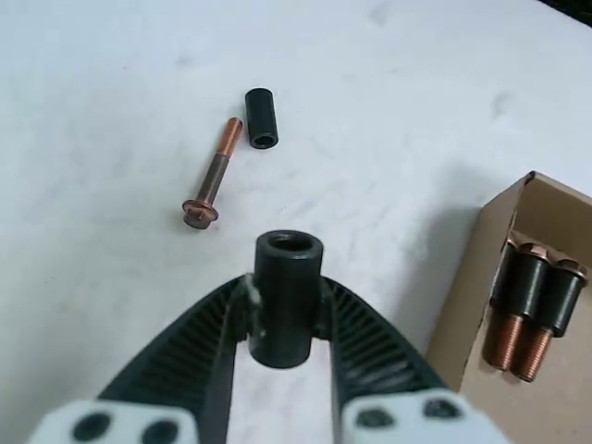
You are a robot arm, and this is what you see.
> Out of the spot at pixel x=325, y=333 and the spot at pixel x=565, y=123, which one is the farther away?
the spot at pixel x=565, y=123
> Out of the spot at pixel x=495, y=58 and the black sleeve at x=288, y=296, which one is the farther away?
the spot at pixel x=495, y=58
> Out of the spot at pixel x=154, y=325 and the spot at pixel x=401, y=351, which one is the farther away?
the spot at pixel x=154, y=325
> Out of the spot at pixel x=469, y=159 and the spot at pixel x=187, y=216, which one is the farther away?
the spot at pixel x=469, y=159
> What's the as-the-crow-flies distance from the black sleeve at x=288, y=296 to the spot at pixel x=401, y=351 in centimeters?
about 3.8 centimetres
> Compute the norm of the vector from the spot at pixel x=495, y=58 to the spot at pixel x=565, y=123. In centimeters, please.
about 6.8 centimetres
